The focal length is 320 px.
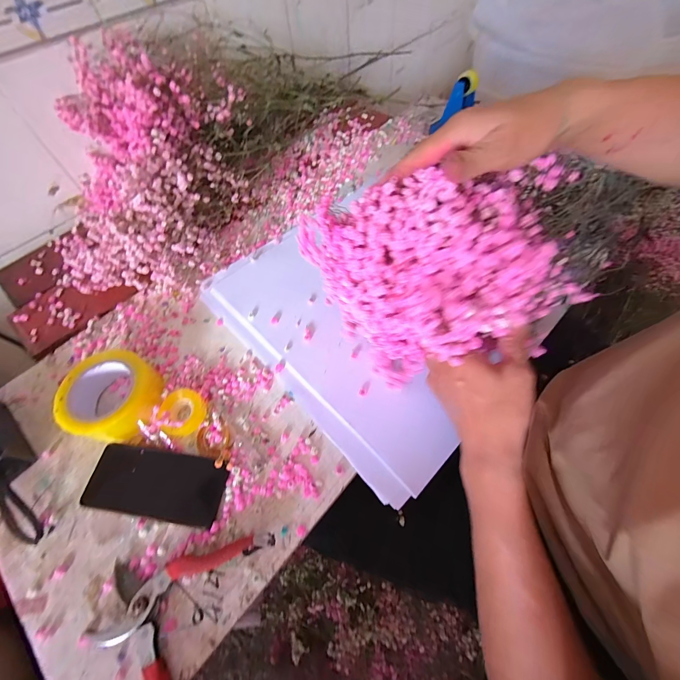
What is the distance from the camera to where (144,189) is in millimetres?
505

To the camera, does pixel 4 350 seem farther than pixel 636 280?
No

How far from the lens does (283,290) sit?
21.04 inches

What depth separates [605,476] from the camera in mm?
263

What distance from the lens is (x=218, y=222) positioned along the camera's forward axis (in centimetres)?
62.5

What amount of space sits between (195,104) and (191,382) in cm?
50.0

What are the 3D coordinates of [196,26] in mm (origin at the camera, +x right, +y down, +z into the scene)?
(-274, -597, 607)

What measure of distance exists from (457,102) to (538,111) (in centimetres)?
53.6

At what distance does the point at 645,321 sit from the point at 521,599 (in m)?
1.285

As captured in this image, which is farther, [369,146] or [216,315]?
[369,146]

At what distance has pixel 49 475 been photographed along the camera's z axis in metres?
0.415

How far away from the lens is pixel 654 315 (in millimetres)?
1097

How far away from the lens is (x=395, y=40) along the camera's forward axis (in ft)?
3.351

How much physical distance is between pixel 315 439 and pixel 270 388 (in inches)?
3.78

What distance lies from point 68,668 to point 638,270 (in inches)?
66.92

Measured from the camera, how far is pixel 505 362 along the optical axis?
28.3 cm

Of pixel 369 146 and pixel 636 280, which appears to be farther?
pixel 636 280

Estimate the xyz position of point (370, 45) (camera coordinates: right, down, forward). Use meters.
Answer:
(0.092, -0.899, 0.974)

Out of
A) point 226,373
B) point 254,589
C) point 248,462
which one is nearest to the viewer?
point 254,589

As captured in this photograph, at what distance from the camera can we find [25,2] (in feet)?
1.626

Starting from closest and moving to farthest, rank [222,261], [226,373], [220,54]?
1. [226,373]
2. [222,261]
3. [220,54]

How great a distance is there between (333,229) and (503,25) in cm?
106.1

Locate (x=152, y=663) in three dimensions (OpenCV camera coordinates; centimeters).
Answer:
(-17.8, 30.8, 30.4)
